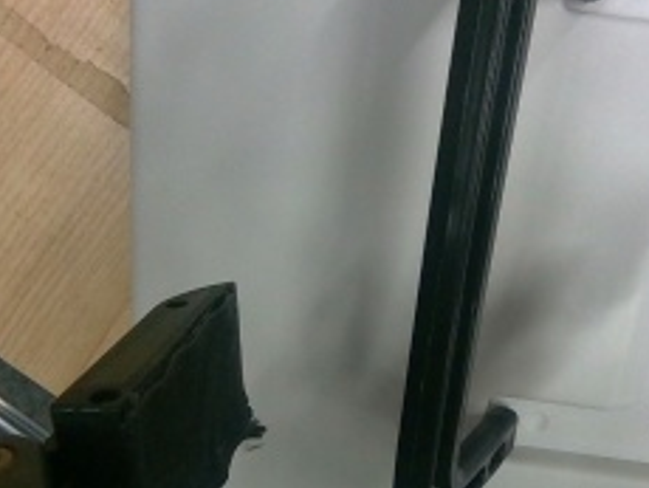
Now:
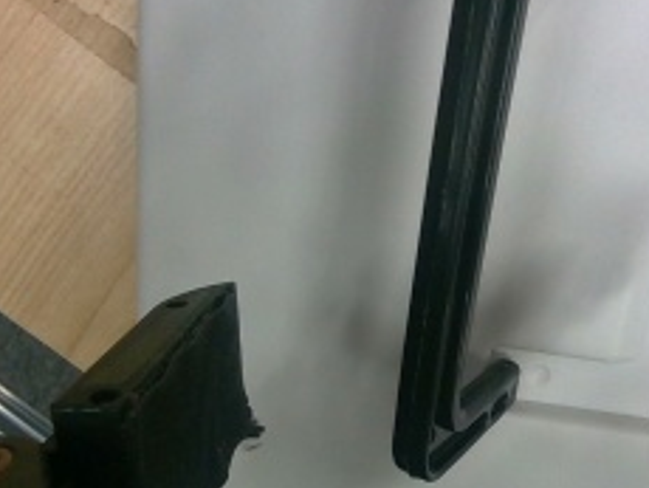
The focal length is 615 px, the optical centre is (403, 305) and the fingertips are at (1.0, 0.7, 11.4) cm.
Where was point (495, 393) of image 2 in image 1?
[493, 445]
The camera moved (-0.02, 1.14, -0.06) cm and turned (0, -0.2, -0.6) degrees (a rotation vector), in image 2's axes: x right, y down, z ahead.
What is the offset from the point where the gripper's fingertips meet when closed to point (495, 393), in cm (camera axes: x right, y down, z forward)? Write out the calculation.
Same point in image 1: (493, 445)
Lens distortion: small
Corrected for the turn = (493, 445) rotated by (0, 0.2, 0.6) degrees = (494, 446)
Disparity in y = 446 - 393 = 53 px
Pixels from centre = 446 - 305 = 141 px
Depth = (focal length × move down - pixels from centre × move ahead) / disparity = (615 × 1.14 - 141 × (-0.06)) / 53 = (701.1 - (-8.46)) / 53 = 709.56 / 53 = 13.4 cm
Right of the camera = (x - centre x) × depth / focal length = (495 - 403) × 13.4 / 615 = 2.0 cm
Down from the camera = (y - centre y) × depth / focal length = (393 - 305) × 13.4 / 615 = 1.9 cm
Offset = (right, down, depth) - fingertips = (2.0, 1.9, 13.4) - (1.0, 0.7, 11.4) = (1.0, 1.2, 2.0) cm
Between the fingers? no
